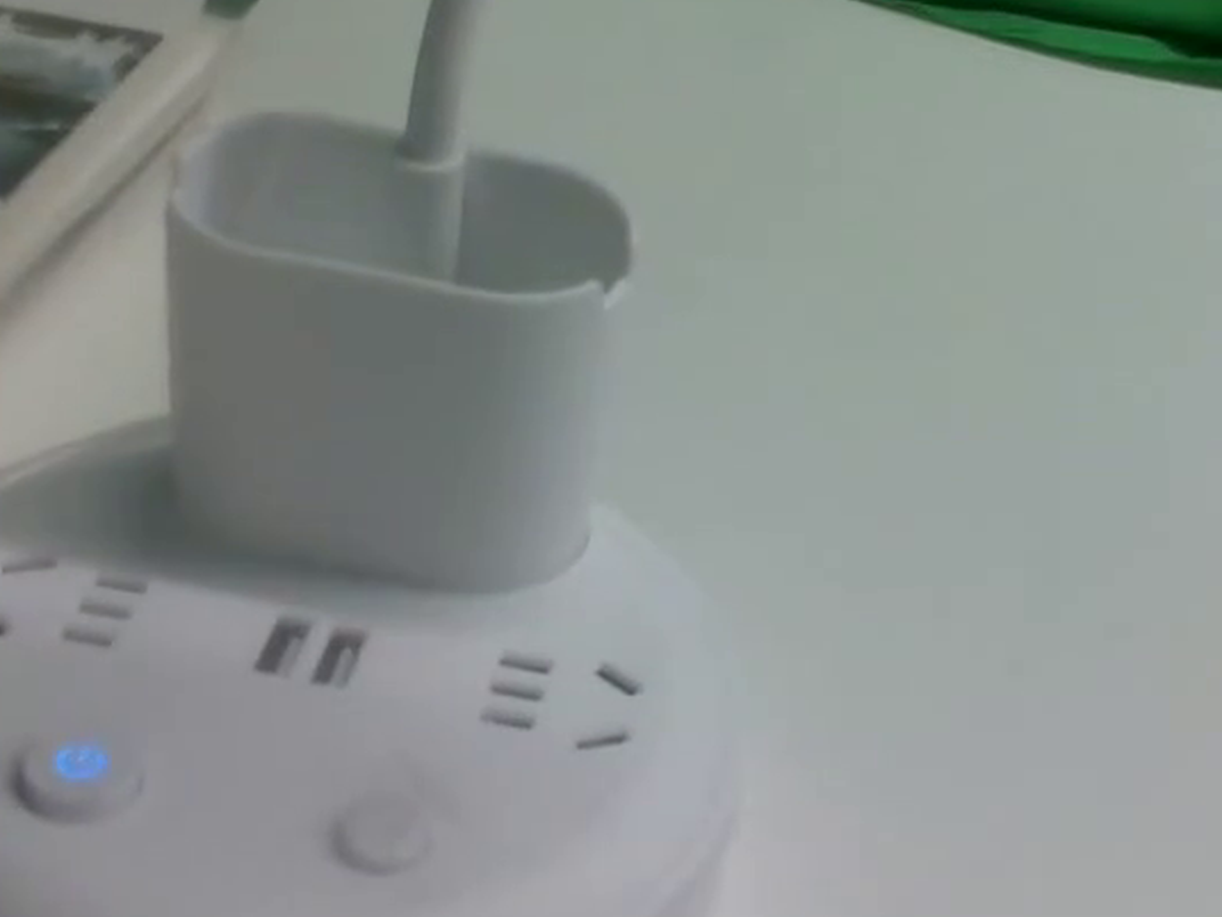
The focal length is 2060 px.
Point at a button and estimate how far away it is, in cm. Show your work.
Pixel: (74, 772)
Opposite edges: (17, 777), (137, 777)
Size in pixels = 137 − 17 = 120 px
True size ≈ 1.5 cm
Depth = focal length × true size / size in pixels = 2060 × 1.5 / 120 = 25.8 cm
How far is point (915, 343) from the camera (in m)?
0.429
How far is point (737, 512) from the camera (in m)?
0.375
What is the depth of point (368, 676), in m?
0.296
